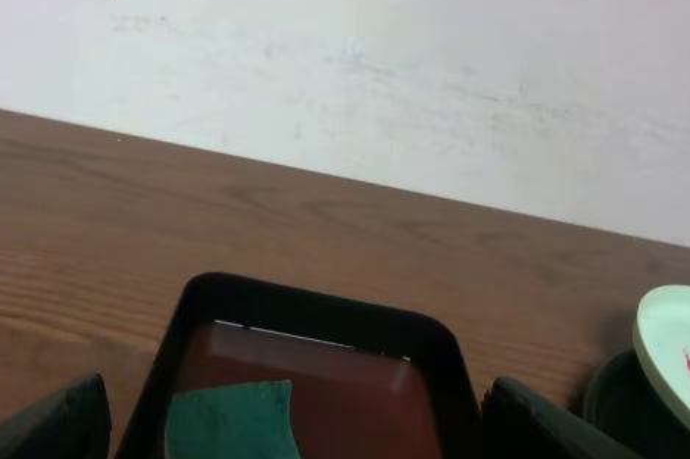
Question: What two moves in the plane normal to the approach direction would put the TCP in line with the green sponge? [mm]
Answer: That's 33 mm to the left and 127 mm down.

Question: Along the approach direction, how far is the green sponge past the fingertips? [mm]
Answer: Around 92 mm forward.

